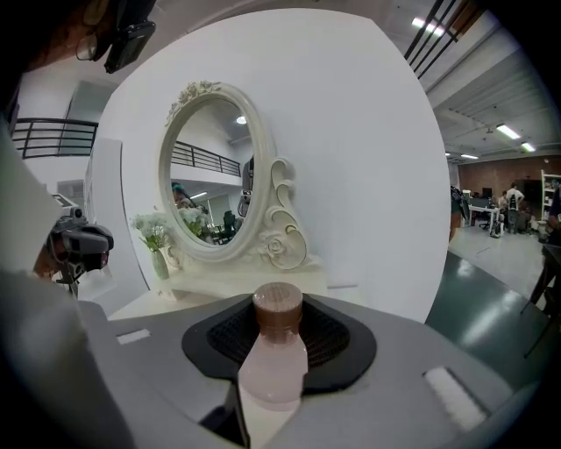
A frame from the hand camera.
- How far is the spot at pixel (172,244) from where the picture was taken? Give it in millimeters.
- About 475 millimeters.
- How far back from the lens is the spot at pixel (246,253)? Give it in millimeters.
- About 431 millimeters.
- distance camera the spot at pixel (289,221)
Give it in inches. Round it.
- About 14 inches.
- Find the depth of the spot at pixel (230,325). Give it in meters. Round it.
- About 0.06 meters.
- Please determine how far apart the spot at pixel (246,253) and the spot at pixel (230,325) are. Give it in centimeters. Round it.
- About 38 centimeters.
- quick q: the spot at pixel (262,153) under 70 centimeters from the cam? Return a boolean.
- True
